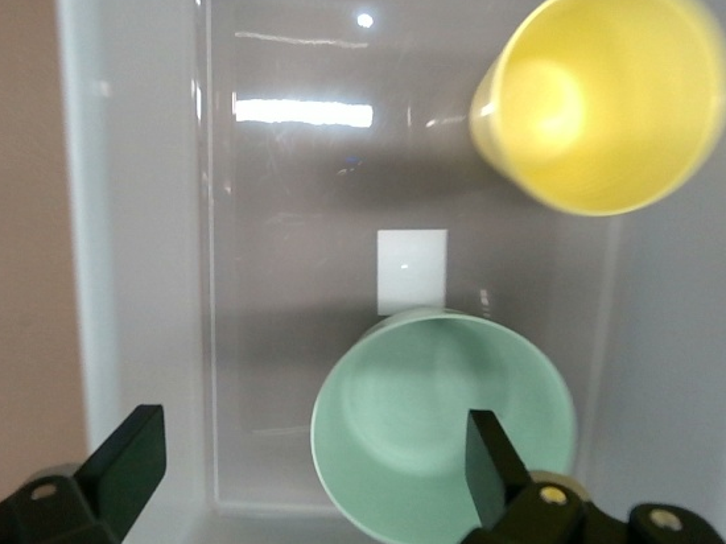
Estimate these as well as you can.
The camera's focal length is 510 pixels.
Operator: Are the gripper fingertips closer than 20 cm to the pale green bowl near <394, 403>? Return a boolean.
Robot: true
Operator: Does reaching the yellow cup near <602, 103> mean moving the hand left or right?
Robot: right
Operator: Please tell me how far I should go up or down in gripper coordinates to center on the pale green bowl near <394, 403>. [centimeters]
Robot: down 3.5
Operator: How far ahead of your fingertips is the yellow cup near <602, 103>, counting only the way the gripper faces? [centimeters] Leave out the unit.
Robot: 8.0
